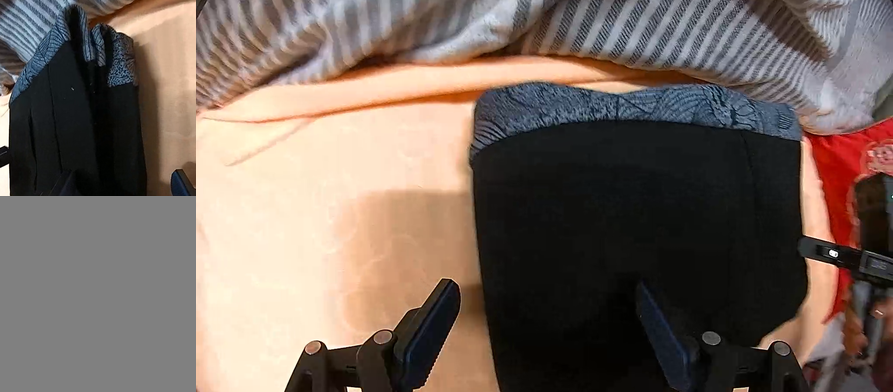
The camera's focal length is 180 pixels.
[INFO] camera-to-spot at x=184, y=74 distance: 139 millimetres.
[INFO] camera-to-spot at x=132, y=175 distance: 119 millimetres.
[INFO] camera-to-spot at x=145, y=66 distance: 171 millimetres.
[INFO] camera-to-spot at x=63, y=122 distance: 134 millimetres.
